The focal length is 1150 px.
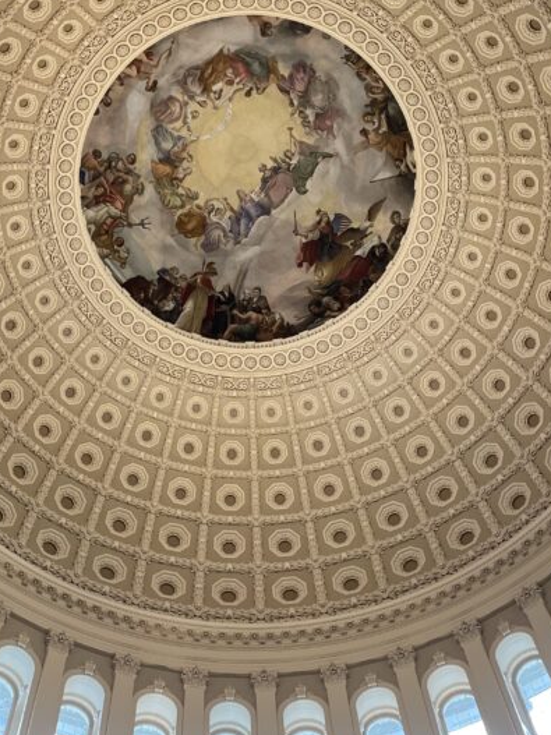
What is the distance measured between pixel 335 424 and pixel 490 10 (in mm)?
11149

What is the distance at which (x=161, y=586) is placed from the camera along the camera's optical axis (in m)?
27.9

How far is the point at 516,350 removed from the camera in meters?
28.8

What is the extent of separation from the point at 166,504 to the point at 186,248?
23.5 feet

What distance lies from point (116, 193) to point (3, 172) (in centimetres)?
336

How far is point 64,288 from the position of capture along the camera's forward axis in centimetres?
2990

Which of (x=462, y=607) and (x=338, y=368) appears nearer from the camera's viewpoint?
(x=462, y=607)

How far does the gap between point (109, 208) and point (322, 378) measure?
7306mm

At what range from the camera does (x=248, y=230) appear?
32.0 meters

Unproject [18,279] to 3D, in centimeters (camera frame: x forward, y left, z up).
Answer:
(2922, 659, 226)

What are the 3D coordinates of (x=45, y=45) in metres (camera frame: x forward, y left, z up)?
(27.37, 5.56, 7.79)

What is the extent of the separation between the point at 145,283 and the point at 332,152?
6.21 meters

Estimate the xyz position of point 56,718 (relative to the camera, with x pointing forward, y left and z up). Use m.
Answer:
(22.76, 4.33, -6.93)

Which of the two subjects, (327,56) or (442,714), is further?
(327,56)

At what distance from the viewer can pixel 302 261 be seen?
31.7 m

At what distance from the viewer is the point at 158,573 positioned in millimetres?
28152

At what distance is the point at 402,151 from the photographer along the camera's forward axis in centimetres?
3001

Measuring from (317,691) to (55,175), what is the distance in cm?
1424

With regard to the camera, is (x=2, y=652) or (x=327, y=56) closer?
(x=2, y=652)

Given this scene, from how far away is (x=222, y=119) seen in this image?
30.8 m

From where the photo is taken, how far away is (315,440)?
1203 inches
